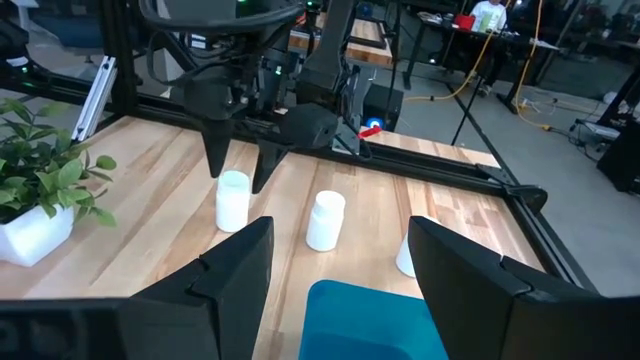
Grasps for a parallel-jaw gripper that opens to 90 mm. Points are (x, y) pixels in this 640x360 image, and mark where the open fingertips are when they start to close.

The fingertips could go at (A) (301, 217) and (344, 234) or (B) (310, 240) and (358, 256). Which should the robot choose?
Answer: A

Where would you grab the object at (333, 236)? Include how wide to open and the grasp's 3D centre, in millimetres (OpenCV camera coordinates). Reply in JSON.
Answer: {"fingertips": [[303, 213], [349, 225]], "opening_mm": 60, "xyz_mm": [10, 51, 403]}

